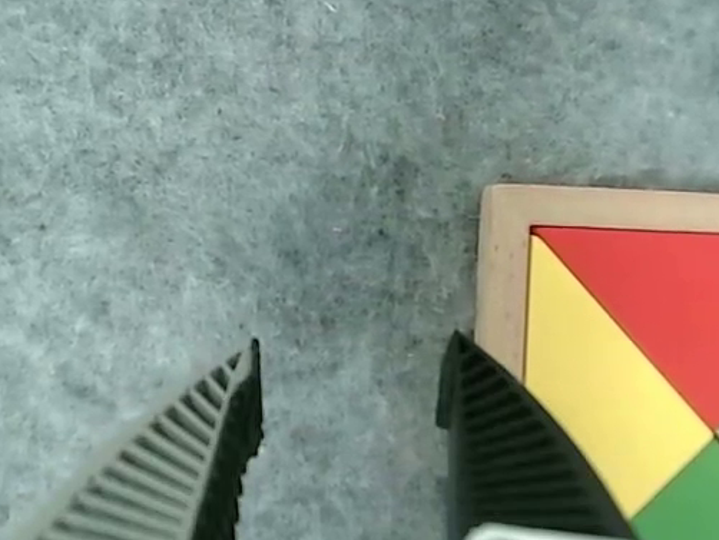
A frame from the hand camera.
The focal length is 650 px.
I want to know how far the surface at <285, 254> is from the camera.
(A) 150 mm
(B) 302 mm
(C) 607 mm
A
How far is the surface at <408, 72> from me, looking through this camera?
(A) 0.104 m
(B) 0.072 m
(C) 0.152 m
C
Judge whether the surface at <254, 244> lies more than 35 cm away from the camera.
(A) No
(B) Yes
A
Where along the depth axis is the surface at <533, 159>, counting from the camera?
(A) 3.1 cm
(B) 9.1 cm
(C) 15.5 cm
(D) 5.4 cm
C
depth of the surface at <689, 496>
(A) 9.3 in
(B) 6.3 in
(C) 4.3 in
B
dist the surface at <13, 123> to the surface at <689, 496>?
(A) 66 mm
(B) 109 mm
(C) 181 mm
C
